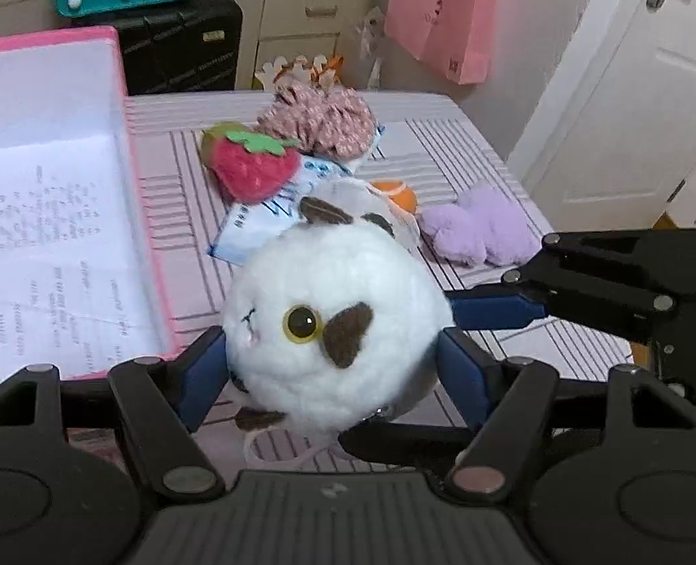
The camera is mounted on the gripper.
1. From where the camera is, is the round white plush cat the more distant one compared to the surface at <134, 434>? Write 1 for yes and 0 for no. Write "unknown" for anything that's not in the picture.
1
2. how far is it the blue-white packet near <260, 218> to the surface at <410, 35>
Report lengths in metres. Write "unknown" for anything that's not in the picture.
Around 0.897 meters, point to point.
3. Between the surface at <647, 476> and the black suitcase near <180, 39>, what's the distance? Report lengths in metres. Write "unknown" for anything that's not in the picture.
1.005 meters
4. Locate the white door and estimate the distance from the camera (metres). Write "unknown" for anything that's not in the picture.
<676, 33>, 0.821 meters
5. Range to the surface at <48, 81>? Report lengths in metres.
It's about 0.315 meters away.
